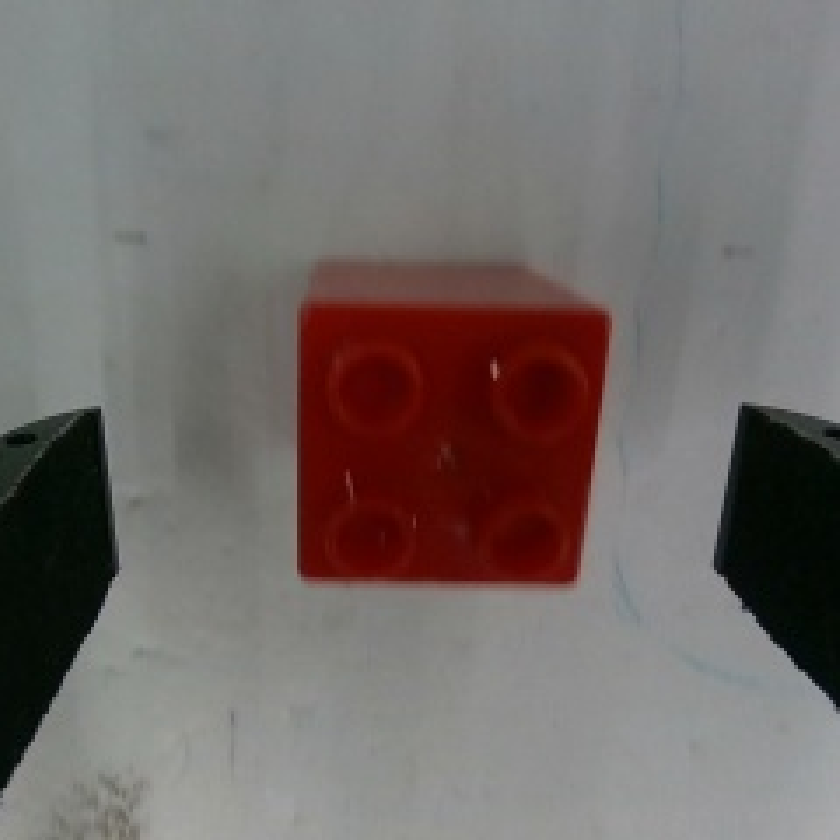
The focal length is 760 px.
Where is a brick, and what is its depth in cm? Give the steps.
Location: (453, 425)
Edges: (300, 421), (597, 428)
Apparent size = sqrt((597 - 300)^2 + (428 - 421)^2) = 297 px
True size: about 2.9 cm
Distance from the camera = focal length * true size / apparent size = 760 * 2.9 / 297 = 7.4 cm
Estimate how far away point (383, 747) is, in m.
0.138
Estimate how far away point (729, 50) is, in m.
0.102
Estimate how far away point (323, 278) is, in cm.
10.5
